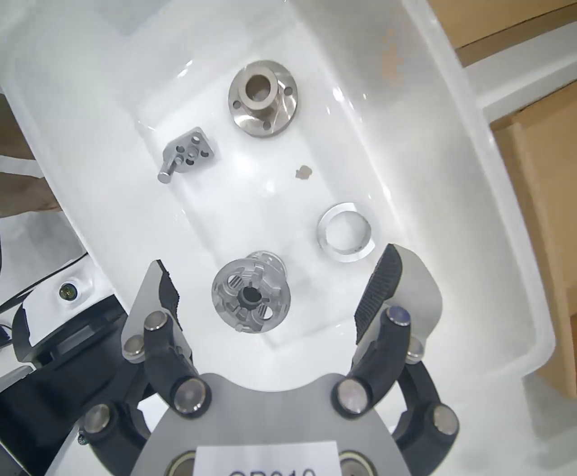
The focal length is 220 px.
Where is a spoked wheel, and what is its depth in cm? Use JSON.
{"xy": [249, 298], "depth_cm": 15.9}
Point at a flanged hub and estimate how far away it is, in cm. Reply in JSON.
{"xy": [262, 104], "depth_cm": 16.6}
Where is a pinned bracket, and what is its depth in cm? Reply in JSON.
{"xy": [189, 150], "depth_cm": 18.5}
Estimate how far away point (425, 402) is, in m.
0.067
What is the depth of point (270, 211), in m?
0.201
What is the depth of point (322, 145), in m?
0.186
